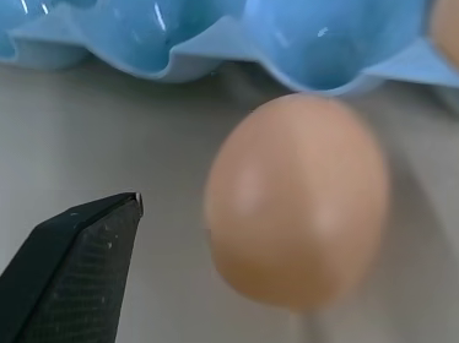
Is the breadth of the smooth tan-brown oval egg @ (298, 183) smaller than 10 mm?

No

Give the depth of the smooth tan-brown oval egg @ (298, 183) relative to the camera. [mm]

Somewhere near 85 mm.

